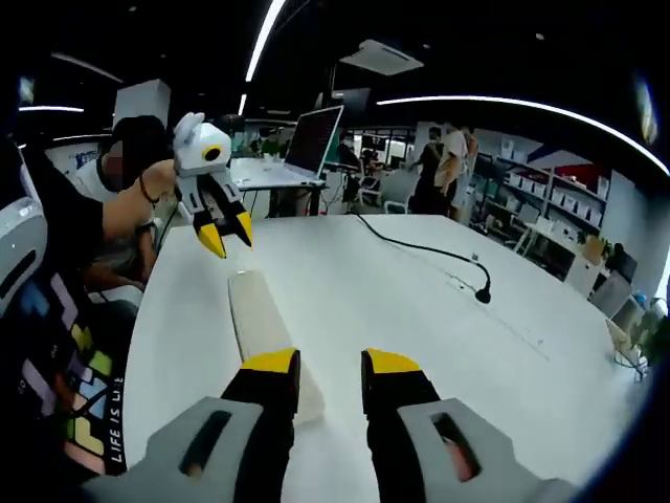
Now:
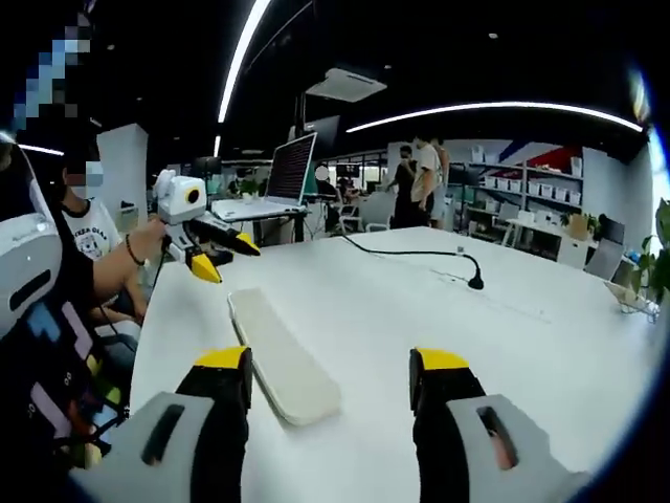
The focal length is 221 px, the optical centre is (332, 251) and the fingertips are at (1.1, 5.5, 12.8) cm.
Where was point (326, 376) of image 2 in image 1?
[310, 378]
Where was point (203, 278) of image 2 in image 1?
[209, 249]
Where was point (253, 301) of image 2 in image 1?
[253, 285]
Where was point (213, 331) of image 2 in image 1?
[210, 313]
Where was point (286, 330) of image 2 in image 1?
[280, 321]
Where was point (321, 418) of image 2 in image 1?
[303, 423]
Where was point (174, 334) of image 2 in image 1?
[172, 312]
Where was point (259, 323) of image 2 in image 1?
[254, 310]
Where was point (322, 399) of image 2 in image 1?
[305, 403]
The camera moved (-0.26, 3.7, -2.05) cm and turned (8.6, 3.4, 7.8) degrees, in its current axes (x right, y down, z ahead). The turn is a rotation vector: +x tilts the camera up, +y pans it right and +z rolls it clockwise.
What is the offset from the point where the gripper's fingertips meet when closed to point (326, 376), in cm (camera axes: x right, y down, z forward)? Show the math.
Match in image 1: (310, 378)
Lens distortion: too large to triangulate
Depth by eye ≈ 17.2 cm
Right of the camera ≈ -0.6 cm
Down from the camera ≈ 11.0 cm
Offset = (right, down, depth) - fingertips = (-0.6, 11.0, 17.2) - (1.1, 5.5, 12.8) = (-1.7, 5.5, 4.4) cm
Between the fingers? no
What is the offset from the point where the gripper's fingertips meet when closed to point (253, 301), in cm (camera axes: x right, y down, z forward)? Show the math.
Match in image 1: (253, 285)
Lens distortion: small
With the camera's turn undone = (253, 285) rotated by (-8.6, -3.4, -7.8) degrees = (242, 333)
Shift in y = 333 - 301 = 32 px
Pixels from centre = 333 - 251 = 82 px
Depth = (focal length · move down - pixels from centre · move ahead) / shift = (221 · 3.7 - 82 · (-2.05)) / 32 = (817.7 - (-168.1)) / 32 = 985.8 / 32 = 30.8 cm
Right of the camera ≈ -11.7 cm
Down from the camera ≈ 7.4 cm
Offset = (right, down, depth) - fingertips = (-11.7, 7.4, 30.8) - (1.1, 5.5, 12.8) = (-12.8, 1.9, 18.0) cm
Between the fingers? no
